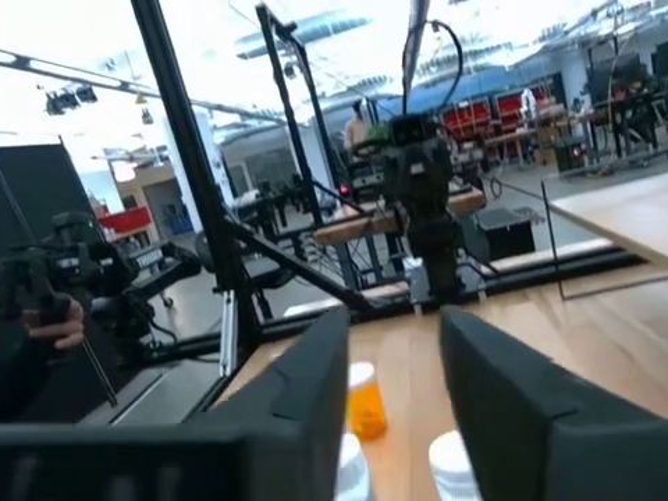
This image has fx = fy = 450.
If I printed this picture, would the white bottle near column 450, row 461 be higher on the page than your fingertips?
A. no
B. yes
A.
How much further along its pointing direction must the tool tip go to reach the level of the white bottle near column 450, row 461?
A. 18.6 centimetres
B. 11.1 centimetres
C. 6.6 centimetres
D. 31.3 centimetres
B.
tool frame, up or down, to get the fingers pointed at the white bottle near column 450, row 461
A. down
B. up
A.
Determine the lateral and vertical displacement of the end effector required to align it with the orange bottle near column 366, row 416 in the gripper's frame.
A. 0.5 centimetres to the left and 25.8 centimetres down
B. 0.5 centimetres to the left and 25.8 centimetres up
A.
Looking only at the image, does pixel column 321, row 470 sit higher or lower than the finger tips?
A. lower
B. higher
A.
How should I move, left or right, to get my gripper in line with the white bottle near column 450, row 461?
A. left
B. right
B.
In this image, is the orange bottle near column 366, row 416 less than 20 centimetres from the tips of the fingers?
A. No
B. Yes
A.
